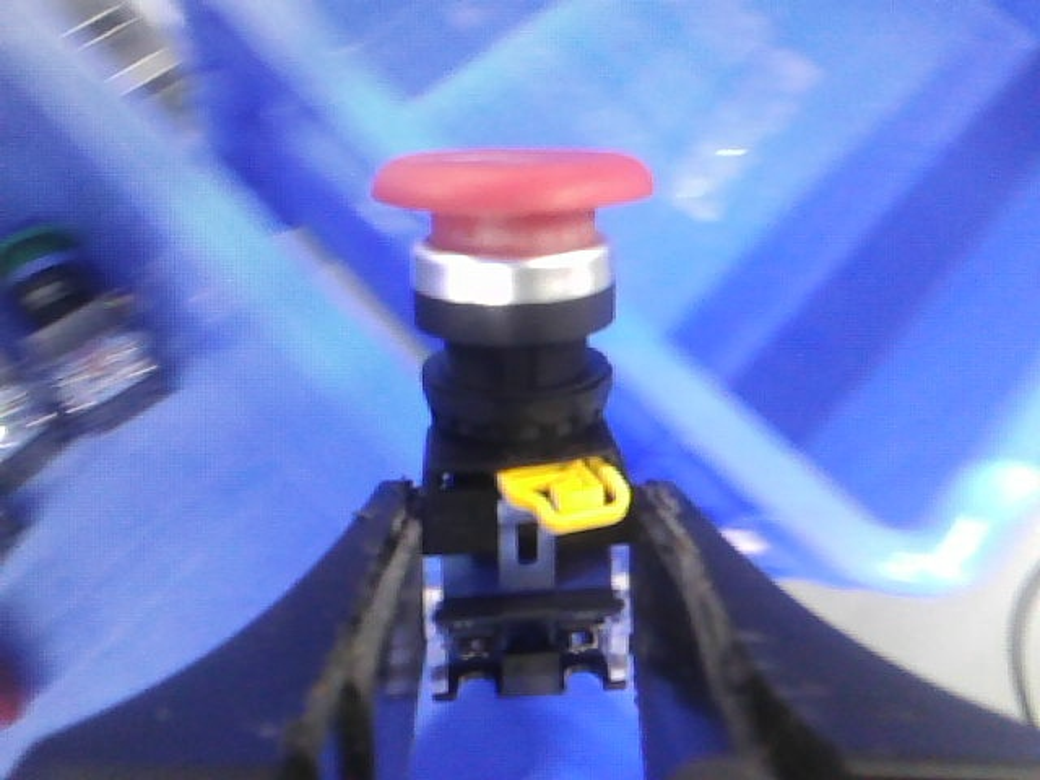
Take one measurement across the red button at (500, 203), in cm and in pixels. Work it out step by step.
Real size ≈ 3.0 cm
Opposite edges: (390, 203), (613, 203)
Apparent size = 613 - 390 = 223 px
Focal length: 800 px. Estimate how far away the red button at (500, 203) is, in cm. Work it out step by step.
Depth = focal length × real size / apparent size = 800 × 3.0 / 223 = 10.8 cm
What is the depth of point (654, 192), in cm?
40.5
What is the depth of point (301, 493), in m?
0.310
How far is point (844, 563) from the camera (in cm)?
18.4
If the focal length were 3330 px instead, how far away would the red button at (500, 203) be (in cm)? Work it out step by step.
Depth = focal length × real size / apparent size = 3330 × 3.0 / 223 = 44.8 cm
